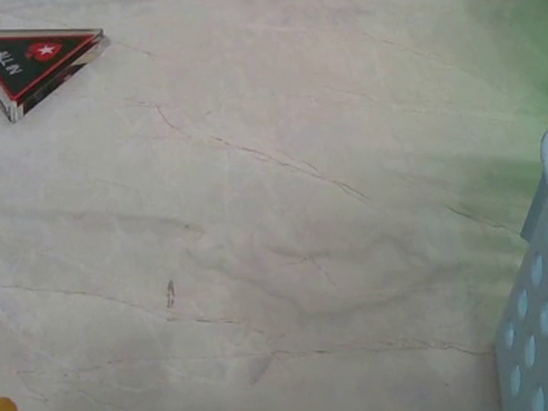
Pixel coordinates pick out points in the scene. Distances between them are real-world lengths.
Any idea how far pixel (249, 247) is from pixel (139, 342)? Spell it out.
Fifty-one millimetres.
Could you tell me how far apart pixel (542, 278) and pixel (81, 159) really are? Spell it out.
One hundred eighty-four millimetres.
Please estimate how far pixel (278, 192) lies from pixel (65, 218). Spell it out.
Eighty millimetres.
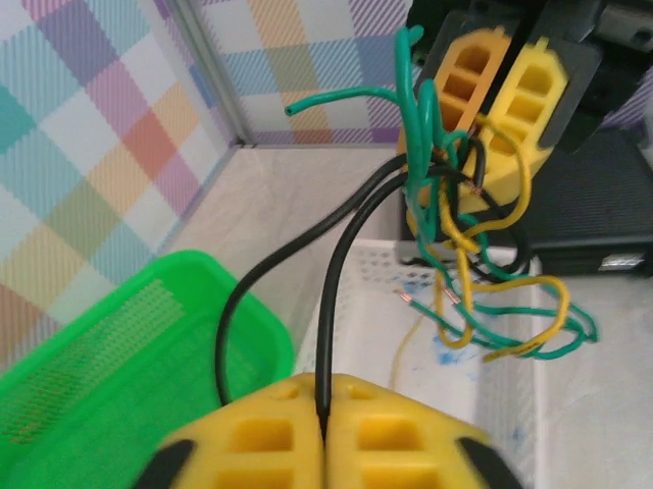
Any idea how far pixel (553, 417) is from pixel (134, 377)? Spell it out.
Four hundred eighty-seven millimetres.
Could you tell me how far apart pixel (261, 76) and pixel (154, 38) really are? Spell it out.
One hundred ninety-nine millimetres.
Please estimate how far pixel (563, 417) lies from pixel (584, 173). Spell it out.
Two hundred eighty-three millimetres.
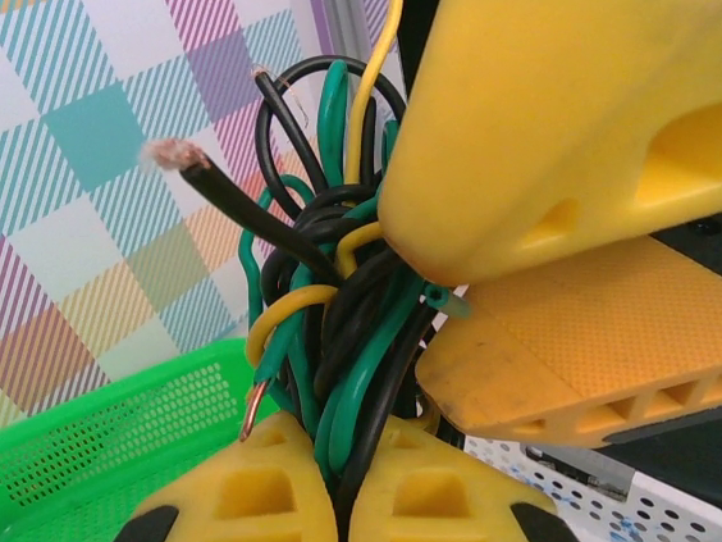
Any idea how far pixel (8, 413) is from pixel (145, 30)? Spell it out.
Four hundred thirty-three millimetres.
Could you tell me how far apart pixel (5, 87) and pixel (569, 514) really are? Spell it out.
Six hundred sixteen millimetres.
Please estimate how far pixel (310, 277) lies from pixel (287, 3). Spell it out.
Six hundred eighty millimetres.
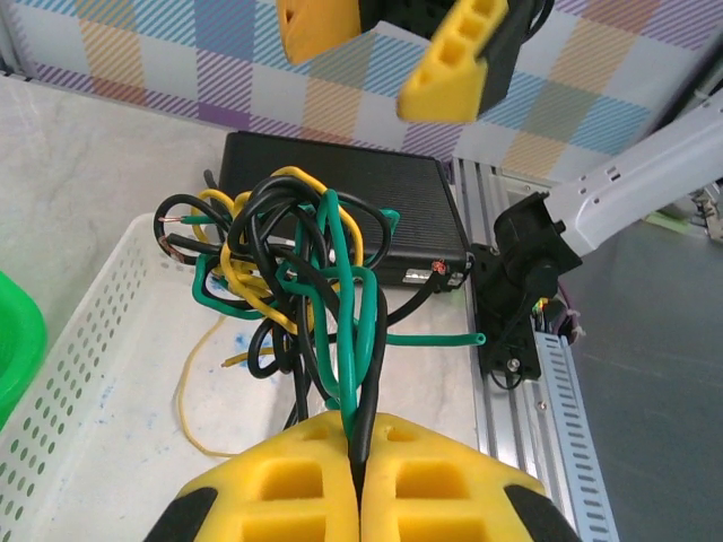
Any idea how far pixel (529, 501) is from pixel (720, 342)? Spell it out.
Seven hundred twenty-four millimetres.
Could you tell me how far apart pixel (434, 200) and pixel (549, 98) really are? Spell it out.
Two hundred ninety millimetres.
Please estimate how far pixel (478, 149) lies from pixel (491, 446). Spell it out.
Five hundred two millimetres.
